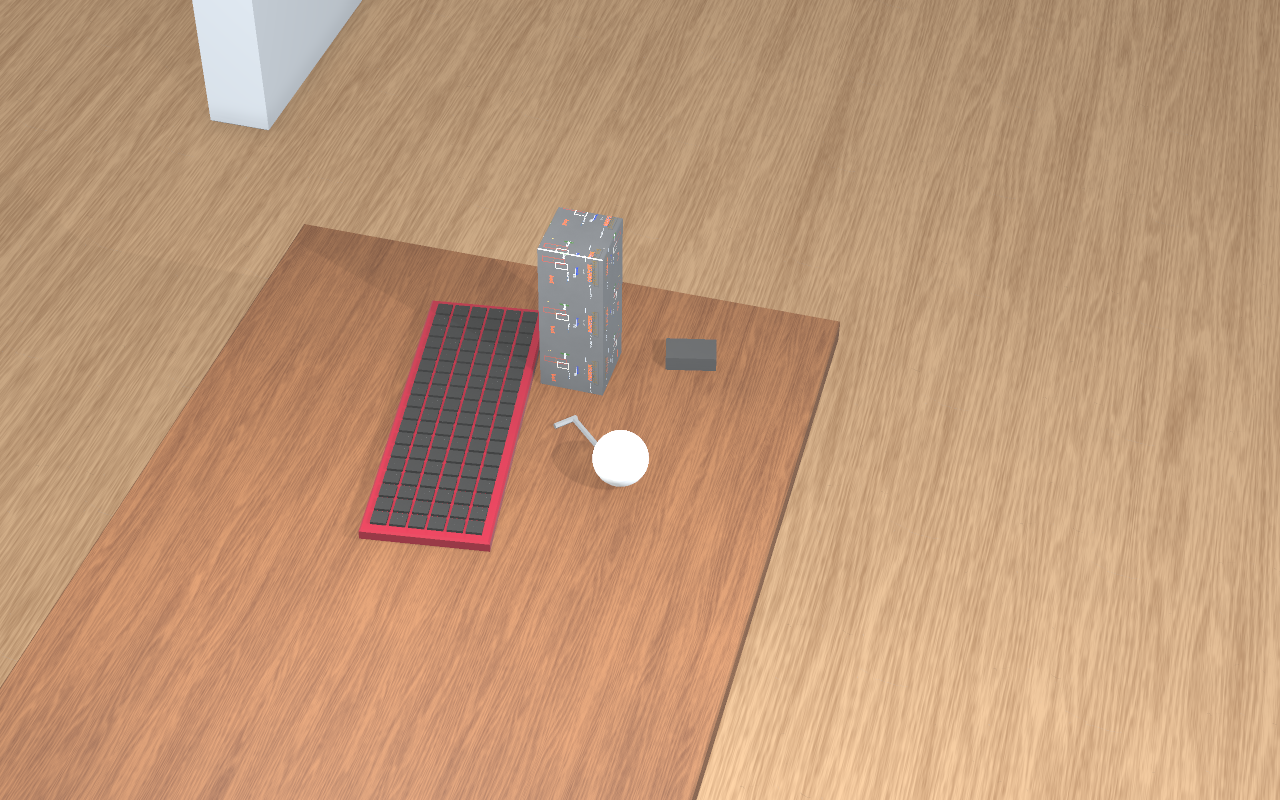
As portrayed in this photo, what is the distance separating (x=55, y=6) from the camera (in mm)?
3860

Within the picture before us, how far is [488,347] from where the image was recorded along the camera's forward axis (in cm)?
216.9

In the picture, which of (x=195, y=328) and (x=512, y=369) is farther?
(x=195, y=328)

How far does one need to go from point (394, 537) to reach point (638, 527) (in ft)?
0.786

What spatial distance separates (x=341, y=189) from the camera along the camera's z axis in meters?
3.438

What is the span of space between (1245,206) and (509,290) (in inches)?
65.82

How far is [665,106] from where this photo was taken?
3.637 meters

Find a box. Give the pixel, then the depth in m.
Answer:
(580, 300), 2.060 m

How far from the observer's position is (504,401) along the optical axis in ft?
6.909

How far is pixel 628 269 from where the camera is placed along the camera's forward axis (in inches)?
129.41

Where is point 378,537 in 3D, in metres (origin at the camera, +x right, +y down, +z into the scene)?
(-0.255, 0.134, 1.973)

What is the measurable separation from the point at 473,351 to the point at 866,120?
5.327 feet

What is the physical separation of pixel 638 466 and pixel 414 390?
270 mm

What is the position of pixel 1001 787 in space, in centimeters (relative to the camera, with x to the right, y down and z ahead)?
(45.2, 48.5, 252.8)

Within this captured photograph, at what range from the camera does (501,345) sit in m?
2.172

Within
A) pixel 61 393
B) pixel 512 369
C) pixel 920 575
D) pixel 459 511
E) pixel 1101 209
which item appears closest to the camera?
pixel 459 511

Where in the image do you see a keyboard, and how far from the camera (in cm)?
(455, 428), 207.4 cm

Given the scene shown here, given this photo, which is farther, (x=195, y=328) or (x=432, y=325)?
(x=195, y=328)

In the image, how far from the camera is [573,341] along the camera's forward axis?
2.099m
